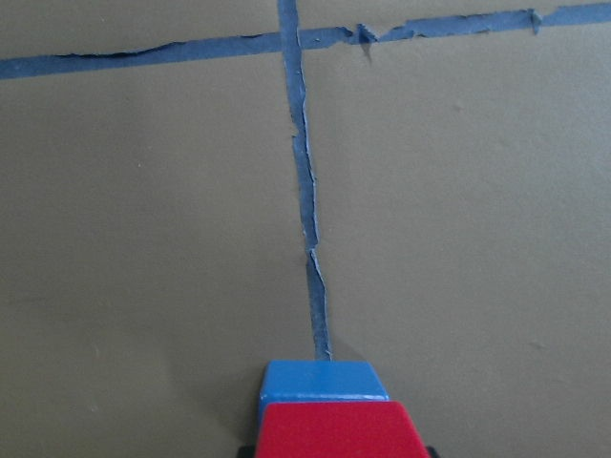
### Quick one: depth of the spot at (x=113, y=432)?
21.6 cm.

### Does the spot at (x=348, y=181) sit beyond the 46 cm mark from the camera? Return a boolean.
False

### Give the depth of the spot at (x=269, y=254) relative to the camera.
22.0 cm.

### Distance of the spot at (x=55, y=257) from the lens?
21.7 cm.

